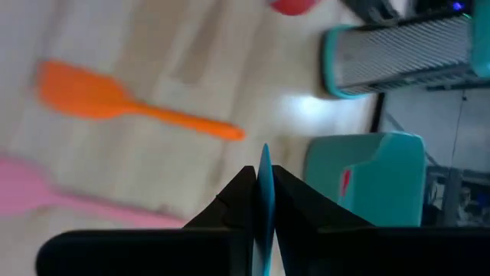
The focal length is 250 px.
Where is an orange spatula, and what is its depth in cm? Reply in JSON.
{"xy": [115, 100], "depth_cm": 22.4}
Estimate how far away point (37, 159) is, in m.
0.194
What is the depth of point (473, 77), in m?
0.292
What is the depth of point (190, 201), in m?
0.281
